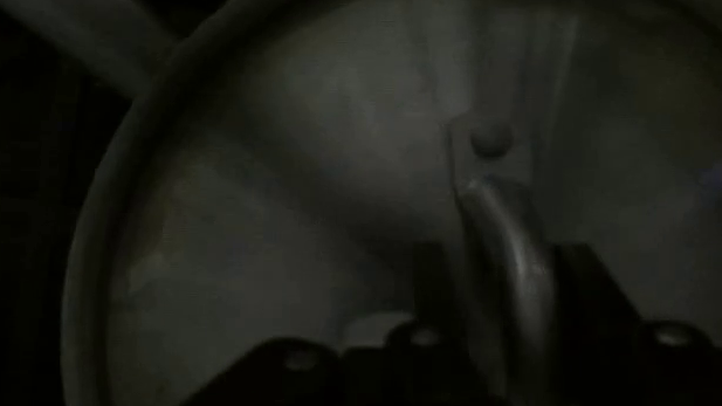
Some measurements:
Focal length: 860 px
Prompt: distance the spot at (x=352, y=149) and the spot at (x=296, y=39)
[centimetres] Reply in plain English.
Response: About 2.8 cm.

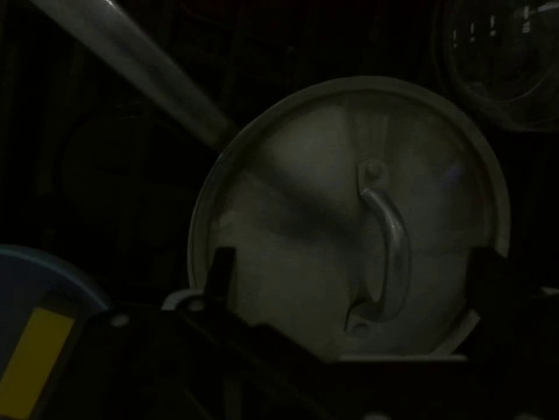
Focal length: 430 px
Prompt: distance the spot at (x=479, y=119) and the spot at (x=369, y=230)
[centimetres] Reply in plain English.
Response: About 16.4 cm.

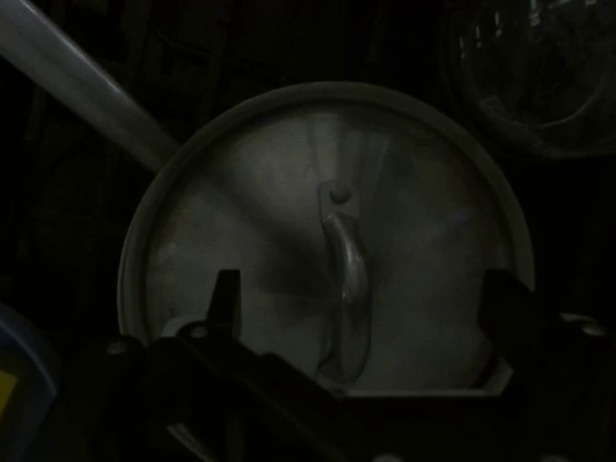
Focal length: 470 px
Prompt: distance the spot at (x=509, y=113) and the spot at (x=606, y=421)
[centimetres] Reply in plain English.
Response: About 22.9 cm.

